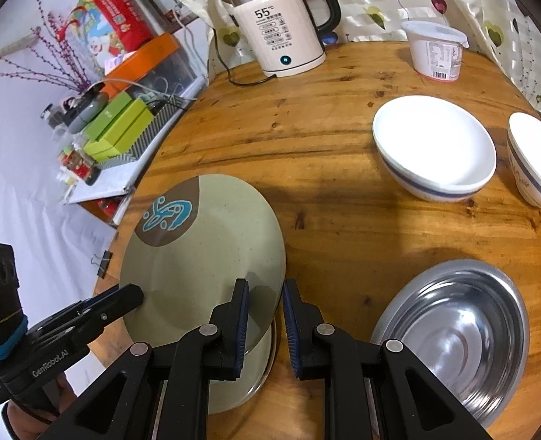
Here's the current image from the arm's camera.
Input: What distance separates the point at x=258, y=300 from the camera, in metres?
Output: 0.122 m.
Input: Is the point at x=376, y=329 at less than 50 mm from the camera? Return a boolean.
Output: False
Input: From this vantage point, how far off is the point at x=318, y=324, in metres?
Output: 0.082 m.
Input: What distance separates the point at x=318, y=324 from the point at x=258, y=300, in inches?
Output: 1.9 in.
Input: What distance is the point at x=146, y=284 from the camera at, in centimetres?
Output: 15.9 cm.
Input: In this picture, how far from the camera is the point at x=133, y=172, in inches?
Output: 17.7 in.
